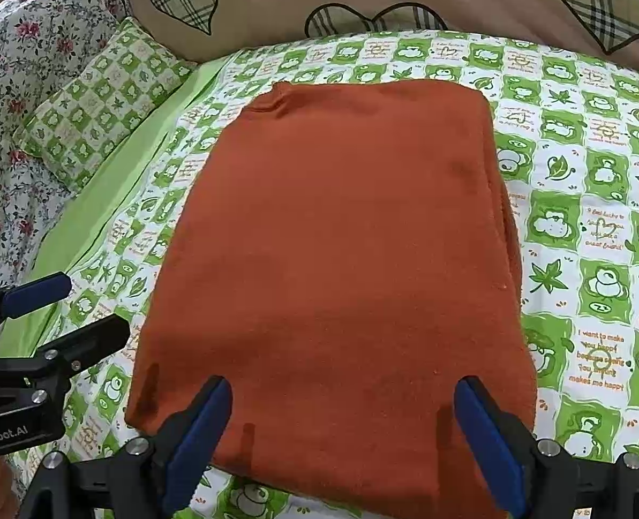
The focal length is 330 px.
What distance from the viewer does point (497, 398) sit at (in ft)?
0.375

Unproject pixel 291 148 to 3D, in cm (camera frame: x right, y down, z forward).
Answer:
(-2.2, -8.5, 24.1)

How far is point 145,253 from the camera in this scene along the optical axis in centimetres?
30.7

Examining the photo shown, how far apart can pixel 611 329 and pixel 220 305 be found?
0.748 ft

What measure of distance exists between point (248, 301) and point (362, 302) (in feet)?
0.206

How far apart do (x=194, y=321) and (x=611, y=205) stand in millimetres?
290

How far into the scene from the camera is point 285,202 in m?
0.205

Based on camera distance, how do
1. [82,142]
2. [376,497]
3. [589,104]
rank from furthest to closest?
[82,142]
[589,104]
[376,497]

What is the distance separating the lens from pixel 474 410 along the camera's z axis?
8.8 cm

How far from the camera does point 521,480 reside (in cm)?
5.5

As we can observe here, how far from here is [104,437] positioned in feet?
0.640

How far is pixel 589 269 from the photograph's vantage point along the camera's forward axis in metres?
0.157

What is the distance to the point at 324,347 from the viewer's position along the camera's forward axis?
15.3cm

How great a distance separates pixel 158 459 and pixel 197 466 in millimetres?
16

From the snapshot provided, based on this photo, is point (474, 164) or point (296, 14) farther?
point (296, 14)

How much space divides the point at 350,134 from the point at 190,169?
20.8 cm

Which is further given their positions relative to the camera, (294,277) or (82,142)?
(82,142)

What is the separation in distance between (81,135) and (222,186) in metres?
0.494

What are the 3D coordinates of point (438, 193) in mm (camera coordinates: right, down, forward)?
(66, -38, 174)

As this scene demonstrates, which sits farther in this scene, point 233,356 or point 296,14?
point 296,14

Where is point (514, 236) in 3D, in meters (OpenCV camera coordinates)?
(0.107, -0.015, 0.160)

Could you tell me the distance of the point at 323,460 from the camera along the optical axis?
130 millimetres

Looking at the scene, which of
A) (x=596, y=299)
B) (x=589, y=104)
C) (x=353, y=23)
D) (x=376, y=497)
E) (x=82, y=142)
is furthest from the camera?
(x=82, y=142)
